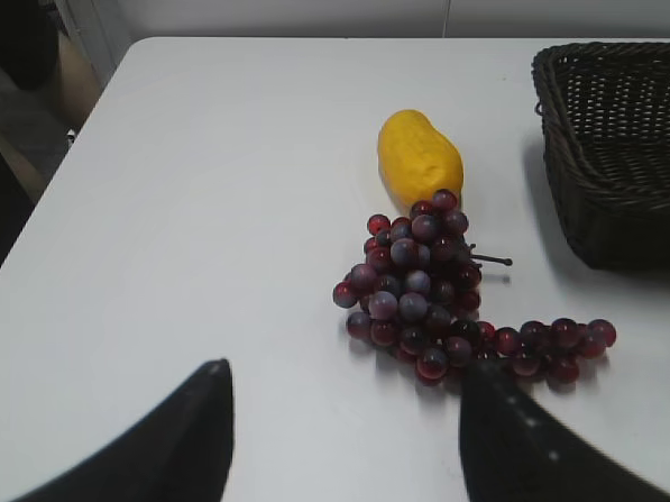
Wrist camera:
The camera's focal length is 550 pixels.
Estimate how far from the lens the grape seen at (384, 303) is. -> It's roughly 33 cm from the lens.
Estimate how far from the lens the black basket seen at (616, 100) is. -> It's roughly 47 cm from the lens.
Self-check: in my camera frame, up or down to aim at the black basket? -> Camera frame says up.
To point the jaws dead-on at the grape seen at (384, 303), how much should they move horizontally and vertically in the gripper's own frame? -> It's 3 cm to the right and 7 cm down.
